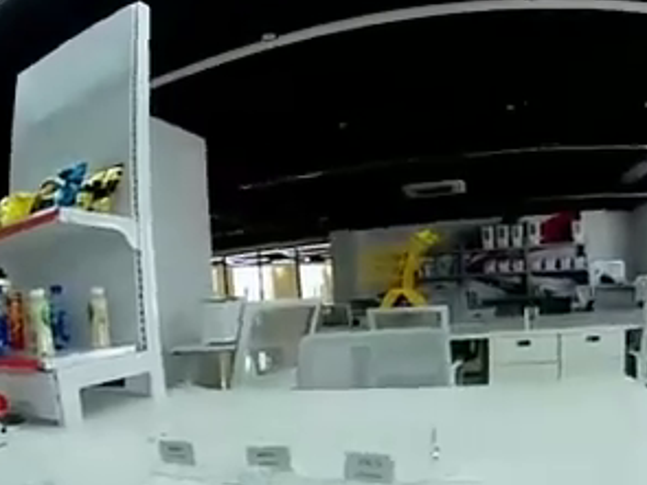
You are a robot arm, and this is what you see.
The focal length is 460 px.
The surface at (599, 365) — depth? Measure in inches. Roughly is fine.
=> 84 inches.
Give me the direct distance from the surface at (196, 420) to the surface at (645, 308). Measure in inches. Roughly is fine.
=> 94 inches.
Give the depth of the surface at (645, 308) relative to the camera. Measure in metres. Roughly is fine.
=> 2.10 metres.
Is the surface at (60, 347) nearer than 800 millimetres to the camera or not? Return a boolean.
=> False
